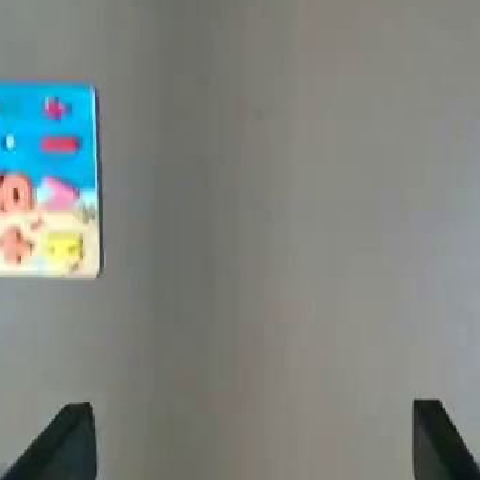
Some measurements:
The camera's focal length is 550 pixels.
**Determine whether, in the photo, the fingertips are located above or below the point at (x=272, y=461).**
Above

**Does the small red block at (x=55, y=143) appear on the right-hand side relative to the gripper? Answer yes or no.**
No

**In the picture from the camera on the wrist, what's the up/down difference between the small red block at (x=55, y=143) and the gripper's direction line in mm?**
78 mm up

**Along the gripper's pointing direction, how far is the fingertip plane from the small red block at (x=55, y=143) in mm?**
354 mm

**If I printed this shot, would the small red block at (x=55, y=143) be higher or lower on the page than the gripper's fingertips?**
Higher

